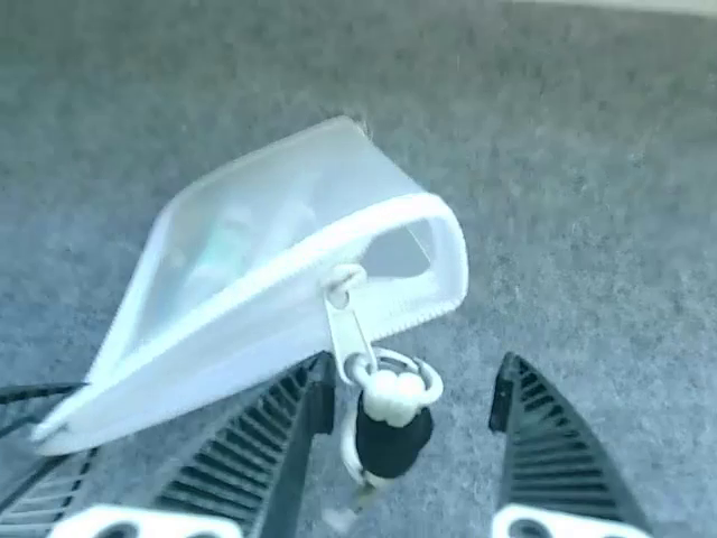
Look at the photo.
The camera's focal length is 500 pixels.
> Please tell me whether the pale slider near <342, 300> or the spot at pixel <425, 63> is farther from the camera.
The spot at pixel <425, 63>.
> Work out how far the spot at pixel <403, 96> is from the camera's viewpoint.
33.1 centimetres.
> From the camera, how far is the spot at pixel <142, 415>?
13.1 centimetres.
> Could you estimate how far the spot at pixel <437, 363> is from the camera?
25.2 centimetres.
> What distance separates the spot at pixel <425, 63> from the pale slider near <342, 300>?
26.8 centimetres.
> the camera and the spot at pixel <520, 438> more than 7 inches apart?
No.
